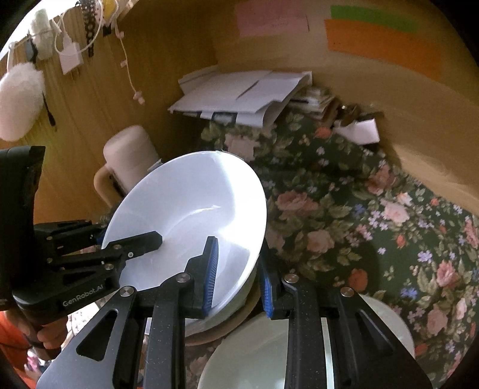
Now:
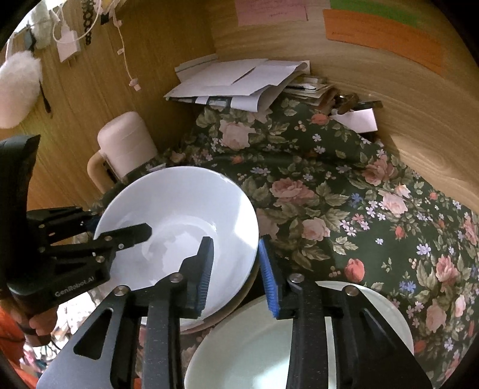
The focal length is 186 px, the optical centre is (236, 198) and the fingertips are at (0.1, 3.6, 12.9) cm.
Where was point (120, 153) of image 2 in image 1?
[127, 167]
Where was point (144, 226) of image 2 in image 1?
[154, 233]
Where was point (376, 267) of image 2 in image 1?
[378, 276]
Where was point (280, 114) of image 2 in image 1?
[285, 129]
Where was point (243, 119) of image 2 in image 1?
[248, 133]
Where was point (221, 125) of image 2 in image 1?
[226, 139]
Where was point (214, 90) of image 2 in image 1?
[218, 105]
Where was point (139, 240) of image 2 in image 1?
[149, 248]
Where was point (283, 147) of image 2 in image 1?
[288, 161]
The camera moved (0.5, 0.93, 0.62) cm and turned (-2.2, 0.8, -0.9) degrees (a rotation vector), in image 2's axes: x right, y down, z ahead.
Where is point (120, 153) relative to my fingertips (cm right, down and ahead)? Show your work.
Match in image 1: (127, 167)
Lens distortion: too large to triangulate
Estimated depth: about 22.3 cm
Right of the camera: about -16.5 cm
Down from the camera: about -6.4 cm
Offset = (right, down, depth) - fingertips = (-16.5, -6.4, 22.3) - (0.1, 3.6, 12.9) = (-16.6, -10.0, 9.4) cm
Is that point where the fingertips would close? no
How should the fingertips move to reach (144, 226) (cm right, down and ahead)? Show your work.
Match in image 1: (154, 233)
Lens distortion: too large to triangulate
Estimated depth: about 14.5 cm
Right of the camera: about -7.9 cm
Down from the camera: about 2.4 cm
Offset = (right, down, depth) - fingertips = (-7.9, 2.4, 14.5) - (0.1, 3.6, 12.9) = (-8.0, -1.2, 1.6) cm
Is that point where the fingertips would close? no
